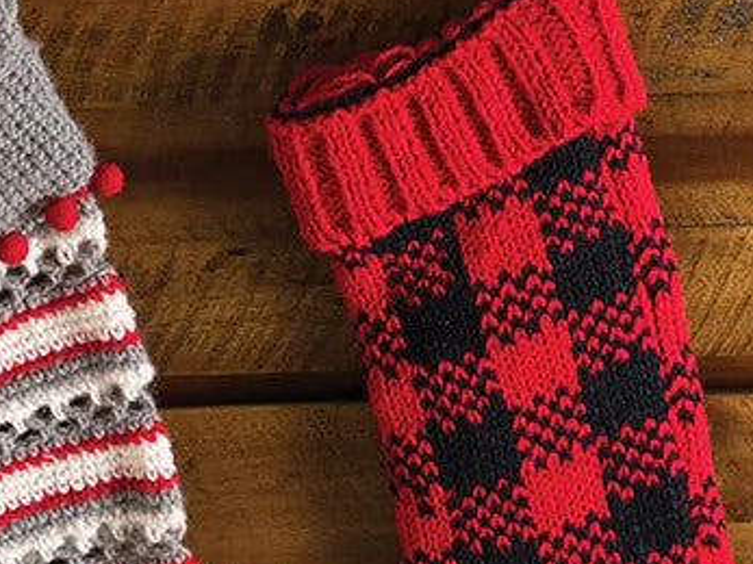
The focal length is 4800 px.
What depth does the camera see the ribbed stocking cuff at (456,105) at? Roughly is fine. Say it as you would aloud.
Seven feet.
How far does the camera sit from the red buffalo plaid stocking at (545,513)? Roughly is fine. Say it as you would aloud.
Seven feet.
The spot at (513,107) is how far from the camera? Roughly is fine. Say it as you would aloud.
Seven feet.
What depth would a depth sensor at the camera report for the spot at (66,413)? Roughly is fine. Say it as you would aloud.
Seven feet.
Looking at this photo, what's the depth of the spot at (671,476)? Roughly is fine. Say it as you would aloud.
Seven feet.
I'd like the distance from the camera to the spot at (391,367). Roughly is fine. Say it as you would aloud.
Seven feet.
